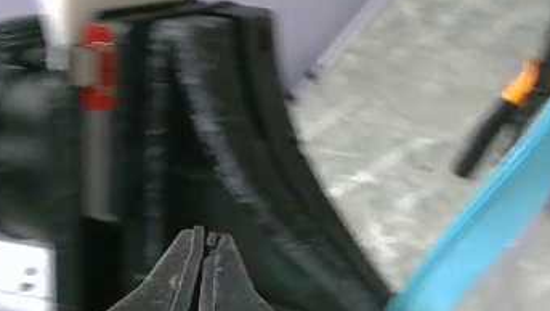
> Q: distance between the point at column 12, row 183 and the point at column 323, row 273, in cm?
Somewhere around 9.0 centimetres.
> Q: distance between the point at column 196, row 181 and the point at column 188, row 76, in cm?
Somewhere around 2.9 centimetres.
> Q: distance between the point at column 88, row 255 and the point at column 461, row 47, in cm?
Somewhere around 41.5 centimetres.
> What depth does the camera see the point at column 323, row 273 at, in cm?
Estimated at 17.7 centimetres.
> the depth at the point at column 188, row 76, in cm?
About 16.2 centimetres.
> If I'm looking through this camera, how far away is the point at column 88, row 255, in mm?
177 millimetres.
